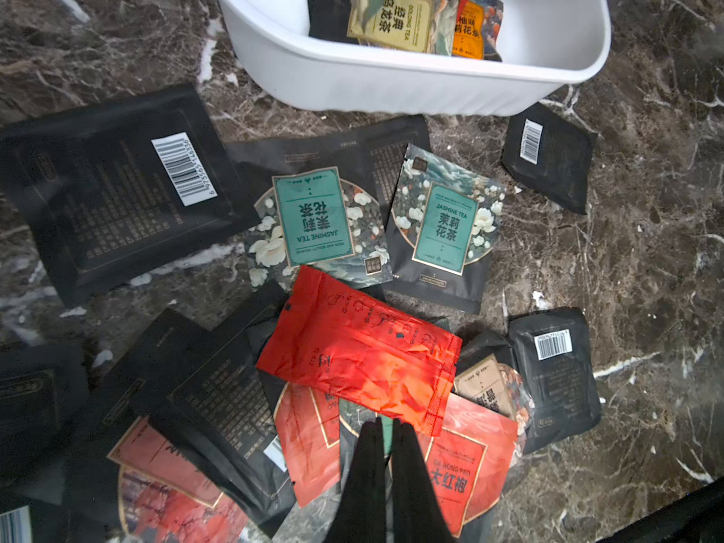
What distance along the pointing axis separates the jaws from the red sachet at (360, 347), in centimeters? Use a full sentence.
Ignoring sideways offset, the red sachet at (360, 347) is ahead of the fingertips along the tool axis by 6.0 centimeters.

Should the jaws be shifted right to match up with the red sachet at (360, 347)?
No.

